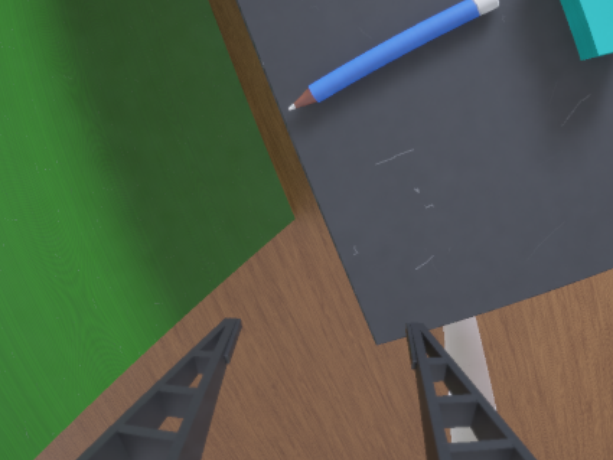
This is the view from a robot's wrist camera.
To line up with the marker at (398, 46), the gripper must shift right.
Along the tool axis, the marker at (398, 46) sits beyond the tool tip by 12.6 cm.
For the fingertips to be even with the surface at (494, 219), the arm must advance 11.2 cm.
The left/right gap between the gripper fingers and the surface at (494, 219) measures 9.9 cm right.
